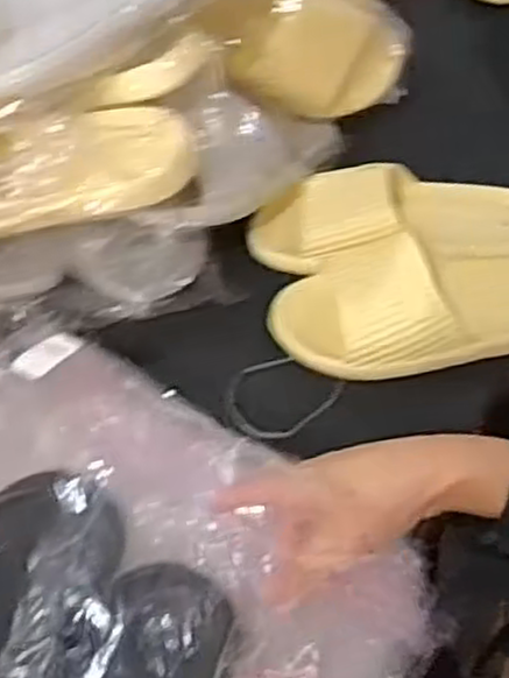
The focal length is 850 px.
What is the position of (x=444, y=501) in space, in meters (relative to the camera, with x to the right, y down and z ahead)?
(0.096, 0.081, 0.433)

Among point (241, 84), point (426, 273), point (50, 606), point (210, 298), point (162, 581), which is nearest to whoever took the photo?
point (50, 606)

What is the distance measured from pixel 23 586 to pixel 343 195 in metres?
0.41

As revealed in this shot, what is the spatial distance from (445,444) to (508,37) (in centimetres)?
77.0

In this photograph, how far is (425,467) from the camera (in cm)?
43.4

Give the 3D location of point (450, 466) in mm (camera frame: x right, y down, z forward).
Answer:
(99, 63, 431)

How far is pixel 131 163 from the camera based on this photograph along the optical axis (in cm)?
60.2

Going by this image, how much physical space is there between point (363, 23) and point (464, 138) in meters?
0.46

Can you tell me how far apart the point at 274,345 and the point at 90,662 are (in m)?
0.32

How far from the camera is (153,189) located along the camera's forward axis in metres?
0.59

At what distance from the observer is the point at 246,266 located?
0.71 metres

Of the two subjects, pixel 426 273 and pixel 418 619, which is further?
pixel 426 273

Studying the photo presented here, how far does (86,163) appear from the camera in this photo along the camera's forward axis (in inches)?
23.74

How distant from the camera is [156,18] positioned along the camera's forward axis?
1.930 ft

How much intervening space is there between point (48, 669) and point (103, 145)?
13.91 inches

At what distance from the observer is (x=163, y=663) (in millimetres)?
388

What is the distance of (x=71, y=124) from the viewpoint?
0.61m

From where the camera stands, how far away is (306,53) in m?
0.72

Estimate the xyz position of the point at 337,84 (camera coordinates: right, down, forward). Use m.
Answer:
(0.073, -0.224, 0.734)

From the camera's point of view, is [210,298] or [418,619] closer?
[418,619]

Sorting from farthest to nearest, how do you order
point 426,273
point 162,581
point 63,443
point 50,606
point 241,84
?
point 241,84, point 426,273, point 63,443, point 162,581, point 50,606

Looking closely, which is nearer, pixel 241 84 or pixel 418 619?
pixel 418 619

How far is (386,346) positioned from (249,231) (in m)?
0.17
